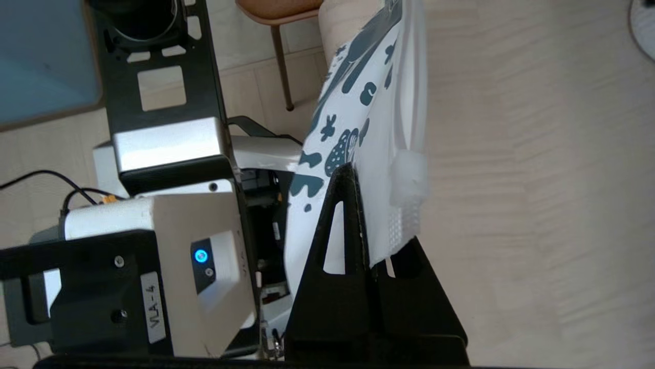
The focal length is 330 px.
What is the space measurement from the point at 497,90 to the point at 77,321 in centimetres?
34.2

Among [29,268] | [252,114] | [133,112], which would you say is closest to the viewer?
[29,268]

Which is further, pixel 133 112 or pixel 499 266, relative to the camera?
pixel 133 112

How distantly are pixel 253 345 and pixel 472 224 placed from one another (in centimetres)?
32.3

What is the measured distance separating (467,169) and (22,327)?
0.533m

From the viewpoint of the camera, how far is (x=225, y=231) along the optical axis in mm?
390

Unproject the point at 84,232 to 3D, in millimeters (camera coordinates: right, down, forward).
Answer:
(-165, 33, 221)

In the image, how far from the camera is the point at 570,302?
0.258m

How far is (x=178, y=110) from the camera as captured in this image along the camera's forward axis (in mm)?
442

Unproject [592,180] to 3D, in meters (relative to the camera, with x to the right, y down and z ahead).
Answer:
(0.218, -0.003, 0.269)

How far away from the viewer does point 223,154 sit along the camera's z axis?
438 millimetres

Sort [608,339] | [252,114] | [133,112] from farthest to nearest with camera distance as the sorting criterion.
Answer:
[252,114] > [133,112] > [608,339]

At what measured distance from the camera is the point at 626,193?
0.873ft

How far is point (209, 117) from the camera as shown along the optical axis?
0.442 metres

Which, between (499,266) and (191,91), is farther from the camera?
(191,91)

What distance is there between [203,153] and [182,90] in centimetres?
9.7

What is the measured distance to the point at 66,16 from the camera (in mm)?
972

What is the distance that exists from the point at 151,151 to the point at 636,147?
51.6cm

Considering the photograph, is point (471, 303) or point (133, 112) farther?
point (133, 112)

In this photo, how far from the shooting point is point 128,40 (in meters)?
0.431

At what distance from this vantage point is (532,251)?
26.3 cm

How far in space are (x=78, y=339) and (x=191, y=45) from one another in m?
0.387

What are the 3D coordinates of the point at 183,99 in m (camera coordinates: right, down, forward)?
(-0.198, -0.116, 0.451)
